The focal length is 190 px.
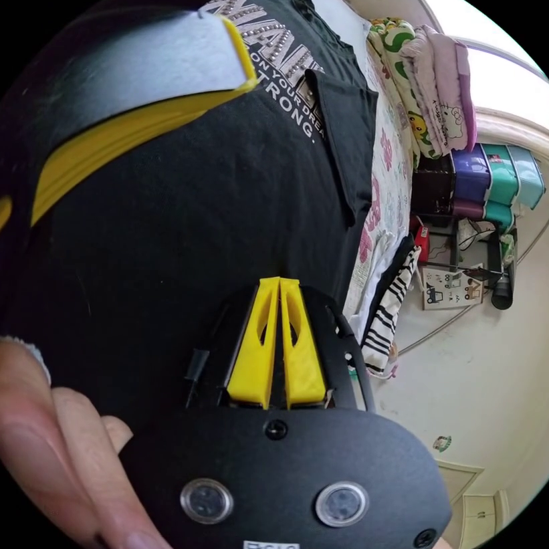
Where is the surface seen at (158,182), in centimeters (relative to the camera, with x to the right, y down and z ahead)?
(-8.4, -6.7, 11.3)

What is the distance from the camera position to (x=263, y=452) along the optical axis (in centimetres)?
3.6

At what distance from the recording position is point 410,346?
1651 millimetres

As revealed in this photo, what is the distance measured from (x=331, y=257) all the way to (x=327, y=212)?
0.249ft

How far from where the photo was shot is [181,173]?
4.87 inches

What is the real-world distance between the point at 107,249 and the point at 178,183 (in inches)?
2.76

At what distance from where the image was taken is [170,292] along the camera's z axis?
138 mm

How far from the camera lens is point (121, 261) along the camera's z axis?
0.347 feet

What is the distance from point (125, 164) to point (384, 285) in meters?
0.621

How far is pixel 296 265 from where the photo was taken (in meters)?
0.244

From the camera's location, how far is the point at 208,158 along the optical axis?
0.445 ft

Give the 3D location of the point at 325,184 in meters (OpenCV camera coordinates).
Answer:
(0.075, -0.134, 0.258)

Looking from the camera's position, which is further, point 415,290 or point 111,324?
point 415,290

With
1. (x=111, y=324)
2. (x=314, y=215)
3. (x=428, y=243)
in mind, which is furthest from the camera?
(x=428, y=243)

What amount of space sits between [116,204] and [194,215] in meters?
0.062

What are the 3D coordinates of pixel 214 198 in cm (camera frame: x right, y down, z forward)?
(-5.0, -6.5, 14.9)

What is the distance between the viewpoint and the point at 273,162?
184mm

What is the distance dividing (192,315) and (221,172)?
127 mm

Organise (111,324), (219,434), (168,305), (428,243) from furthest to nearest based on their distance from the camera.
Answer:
(428,243), (168,305), (111,324), (219,434)

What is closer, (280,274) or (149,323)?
(149,323)

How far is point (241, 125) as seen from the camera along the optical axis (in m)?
0.147

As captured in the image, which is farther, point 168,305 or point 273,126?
point 273,126

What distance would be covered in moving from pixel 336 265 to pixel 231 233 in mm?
223
